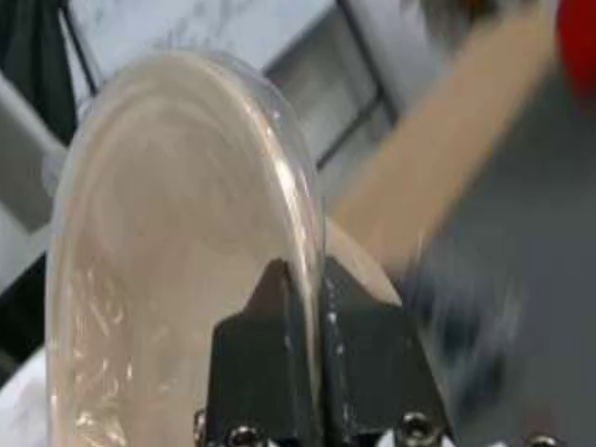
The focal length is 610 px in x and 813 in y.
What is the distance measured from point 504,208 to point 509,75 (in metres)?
0.267

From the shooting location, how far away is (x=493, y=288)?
44.0cm

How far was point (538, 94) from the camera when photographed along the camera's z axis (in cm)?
64.5

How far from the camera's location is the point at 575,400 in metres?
0.318

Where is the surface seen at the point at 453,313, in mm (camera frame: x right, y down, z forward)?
(111, 48, 441)

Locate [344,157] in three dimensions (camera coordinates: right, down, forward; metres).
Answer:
(0.249, -0.272, 3.388)

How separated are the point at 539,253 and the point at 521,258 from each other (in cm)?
1.4

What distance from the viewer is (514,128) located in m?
0.621

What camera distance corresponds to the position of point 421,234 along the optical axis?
58.6 centimetres

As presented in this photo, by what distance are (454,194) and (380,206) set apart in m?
0.127

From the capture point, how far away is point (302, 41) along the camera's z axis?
120.37 inches

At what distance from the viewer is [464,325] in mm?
419

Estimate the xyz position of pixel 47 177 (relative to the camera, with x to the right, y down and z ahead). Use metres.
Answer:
(-0.478, -0.066, 1.125)

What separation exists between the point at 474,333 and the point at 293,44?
2701 mm

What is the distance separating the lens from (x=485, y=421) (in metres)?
0.344

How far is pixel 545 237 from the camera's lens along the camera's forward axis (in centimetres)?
44.7
